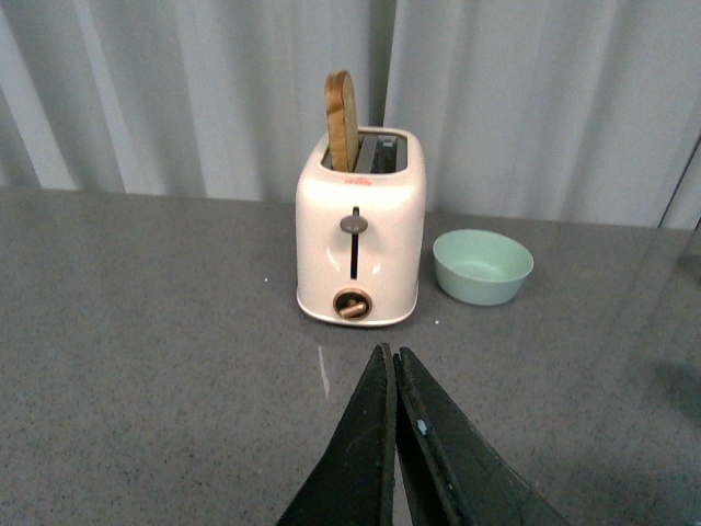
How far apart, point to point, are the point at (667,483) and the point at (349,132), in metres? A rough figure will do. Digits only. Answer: 0.41
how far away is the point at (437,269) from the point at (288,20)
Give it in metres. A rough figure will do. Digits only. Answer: 0.40
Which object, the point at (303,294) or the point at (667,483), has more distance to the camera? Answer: point at (303,294)
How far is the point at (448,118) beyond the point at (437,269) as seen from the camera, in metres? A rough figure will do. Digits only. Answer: 0.14
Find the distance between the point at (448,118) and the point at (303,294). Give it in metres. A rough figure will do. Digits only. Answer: 0.38
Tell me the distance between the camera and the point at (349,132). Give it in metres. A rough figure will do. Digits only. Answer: 0.45
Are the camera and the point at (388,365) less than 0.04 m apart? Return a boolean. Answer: false
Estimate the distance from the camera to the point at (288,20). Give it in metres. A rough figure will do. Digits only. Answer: 0.60
